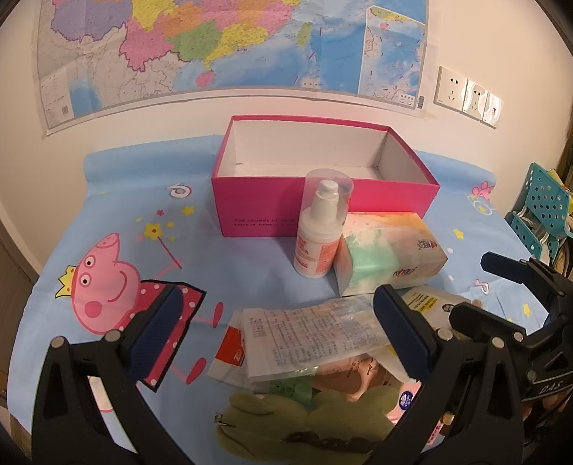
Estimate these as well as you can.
how much further back is the spot at (x=173, y=99) compared to the spot at (x=148, y=240)
Answer:
6 cm
how much further back is the spot at (x=263, y=134) compared to the spot at (x=95, y=257)
Answer:
13 cm
is the spot at (x=91, y=143) more distant from the lens than the spot at (x=96, y=293)
Yes or no?
Answer:
yes
What is the depth value of the spot at (x=189, y=320)?
Answer:
20 cm
